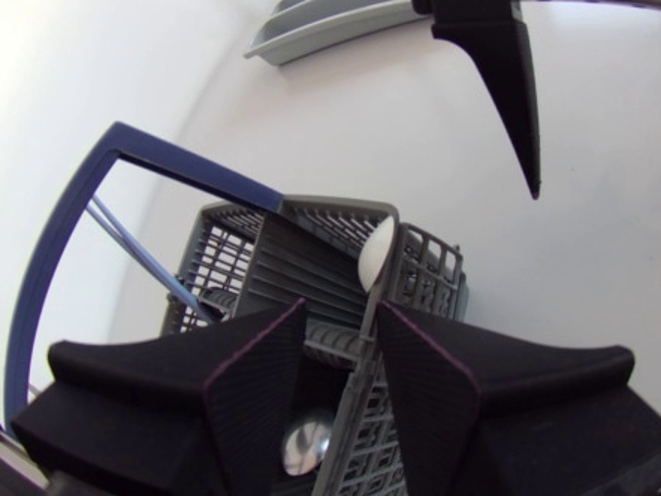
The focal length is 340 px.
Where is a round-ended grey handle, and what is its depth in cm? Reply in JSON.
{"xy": [374, 256], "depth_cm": 12.4}
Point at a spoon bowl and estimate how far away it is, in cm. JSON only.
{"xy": [302, 442], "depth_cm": 11.4}
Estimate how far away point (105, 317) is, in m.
0.55
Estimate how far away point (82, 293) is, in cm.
51.8
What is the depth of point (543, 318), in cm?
17.2
